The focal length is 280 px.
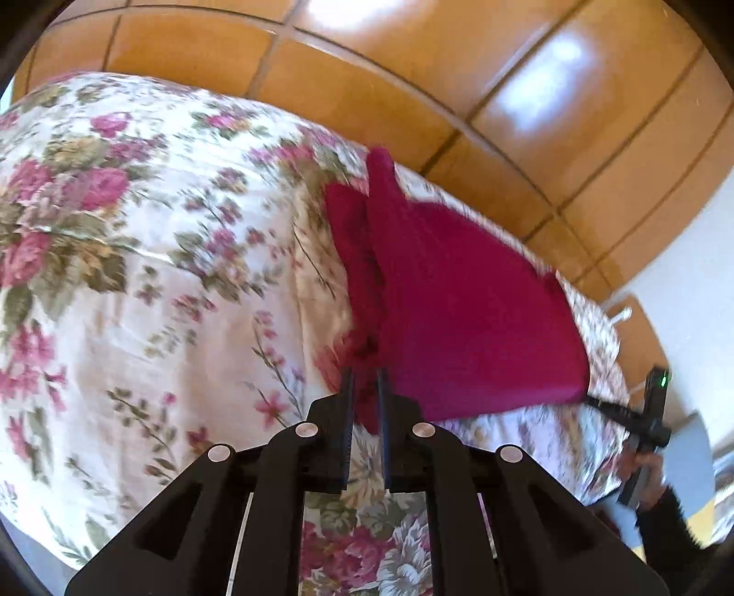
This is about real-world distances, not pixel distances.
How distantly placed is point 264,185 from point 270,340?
0.161 meters

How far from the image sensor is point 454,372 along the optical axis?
0.662 feet

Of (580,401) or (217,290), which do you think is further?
(580,401)

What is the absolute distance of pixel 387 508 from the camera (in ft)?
0.426

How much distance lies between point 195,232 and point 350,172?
0.225 m

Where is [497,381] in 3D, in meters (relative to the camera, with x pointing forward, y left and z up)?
(0.223, -0.115, -0.066)

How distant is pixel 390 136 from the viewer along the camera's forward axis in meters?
0.483

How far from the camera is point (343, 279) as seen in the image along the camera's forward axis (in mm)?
222

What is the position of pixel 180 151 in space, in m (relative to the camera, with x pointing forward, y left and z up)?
(0.196, 0.179, 0.148)

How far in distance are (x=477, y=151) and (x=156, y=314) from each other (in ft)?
2.033

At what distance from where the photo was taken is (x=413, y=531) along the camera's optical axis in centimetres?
12.9

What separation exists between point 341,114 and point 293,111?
0.299 feet

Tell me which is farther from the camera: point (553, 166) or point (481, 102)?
point (553, 166)

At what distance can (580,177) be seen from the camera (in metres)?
0.530

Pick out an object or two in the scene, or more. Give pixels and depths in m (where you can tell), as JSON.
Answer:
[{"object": "crimson garment", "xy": [459, 298]}, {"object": "floral bedspread", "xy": [138, 275], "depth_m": 0.123}]

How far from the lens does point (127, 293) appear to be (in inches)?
4.48

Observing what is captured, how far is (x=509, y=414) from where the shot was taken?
0.762ft

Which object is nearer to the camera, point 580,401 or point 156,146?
point 156,146
